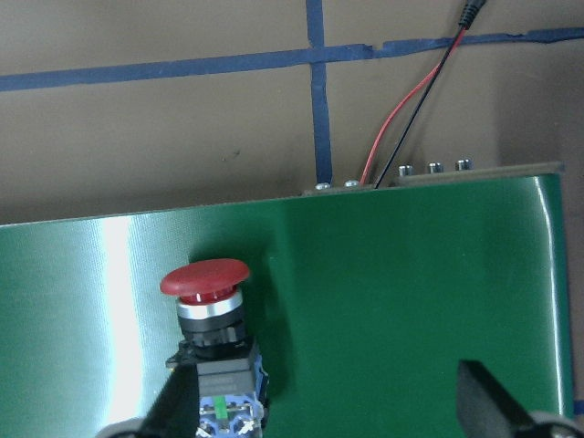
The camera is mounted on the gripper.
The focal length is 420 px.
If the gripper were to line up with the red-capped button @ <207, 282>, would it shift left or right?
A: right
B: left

B

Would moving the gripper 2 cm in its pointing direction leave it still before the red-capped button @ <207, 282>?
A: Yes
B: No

A

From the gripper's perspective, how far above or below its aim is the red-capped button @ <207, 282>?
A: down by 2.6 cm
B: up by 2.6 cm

B

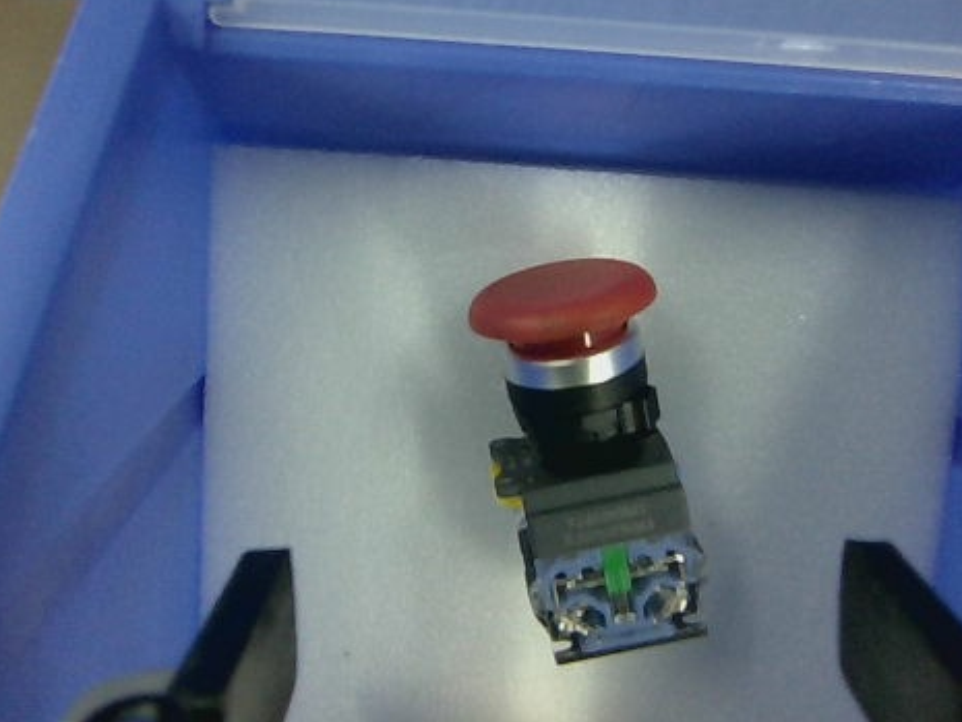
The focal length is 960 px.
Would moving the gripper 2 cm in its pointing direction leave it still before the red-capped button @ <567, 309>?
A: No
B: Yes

B

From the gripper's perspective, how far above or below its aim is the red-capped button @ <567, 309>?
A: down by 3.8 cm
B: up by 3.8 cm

B

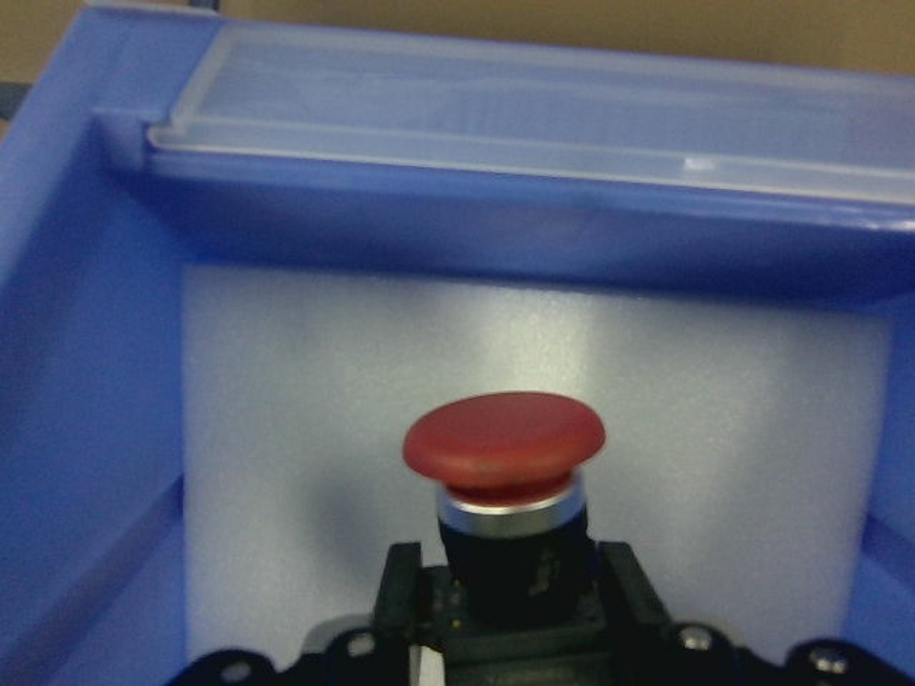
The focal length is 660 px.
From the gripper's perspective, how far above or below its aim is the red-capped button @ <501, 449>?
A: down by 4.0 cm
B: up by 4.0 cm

B

